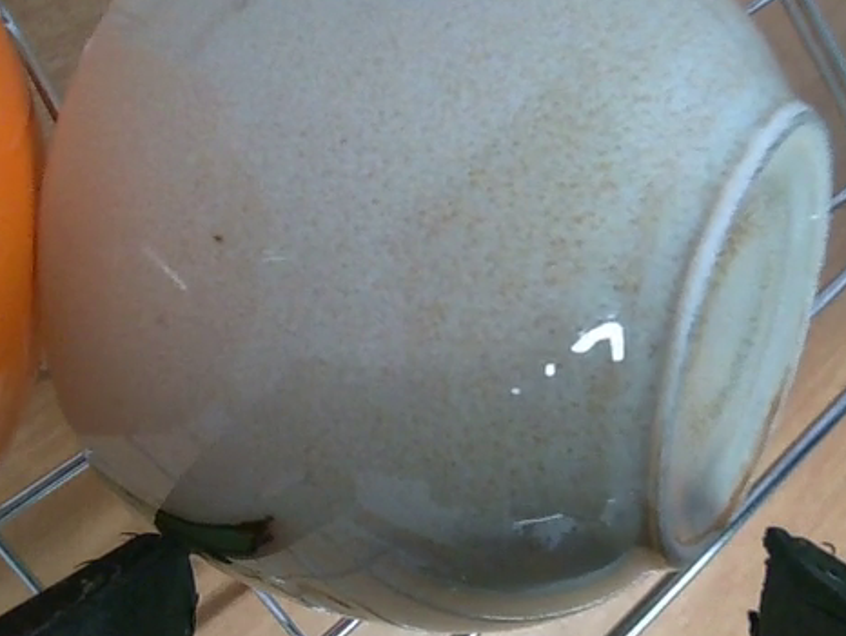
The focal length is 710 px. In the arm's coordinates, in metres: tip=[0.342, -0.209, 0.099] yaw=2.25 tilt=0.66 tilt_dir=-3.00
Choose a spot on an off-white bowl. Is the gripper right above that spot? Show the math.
Off-white bowl: at (436, 193)
Where the gripper would land: (469, 575)
Offset right in the picture ≈ -0.015 m
Offset up in the picture ≈ 0.043 m
Picture right, in the arm's axes = (cos(yaw), sin(yaw)) = (cos(2.25), sin(2.25)) = (-0.628, 0.778)
Picture up, in the arm's axes = (-sin(yaw), cos(yaw)) = (-0.778, -0.628)
Move = offset right * picture right + offset up * picture up = -0.015 * (-0.628, 0.778) + 0.043 * (-0.778, -0.628) = (-0.024, -0.039) m
Target = tip + move = (0.342, -0.209) + (-0.024, -0.039) = (0.318, -0.248) m
Length of the move = sqrt((-0.024)^2 + (-0.039)^2) = 0.046 m
Lined up (within 0.02 m)? 0.046 >= 0.02, so no
